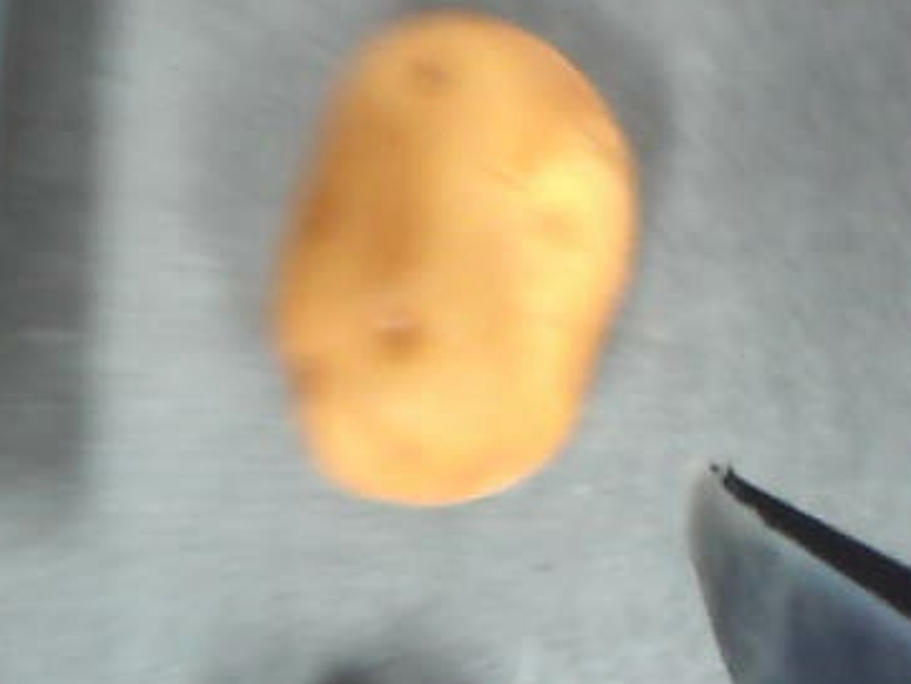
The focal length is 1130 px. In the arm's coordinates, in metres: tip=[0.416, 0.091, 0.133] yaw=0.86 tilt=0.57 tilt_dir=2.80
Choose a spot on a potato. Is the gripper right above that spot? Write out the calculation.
Potato: at (452, 261)
Where the gripper would land: (404, 476)
Offset right in the image ≈ 0.010 m
Offset up in the image ≈ 0.036 m
Image right, in the arm's axes = (cos(yaw), sin(yaw)) = (cos(0.86), sin(0.86)) = (0.652, 0.758)
Image up, in the arm's axes = (-sin(yaw), cos(yaw)) = (-0.758, 0.652)
Move = offset right * image right + offset up * image up = 0.010 * (0.652, 0.758) + 0.036 * (-0.758, 0.652) = (-0.021, 0.031) m
New position = tip + move = (0.416, 0.091) + (-0.021, 0.031) = (0.395, 0.122) m
Length of the move = sqrt((-0.021)^2 + 0.031^2) = 0.037 m
Lined up (within 0.02 m)? 0.037 >= 0.02, so no
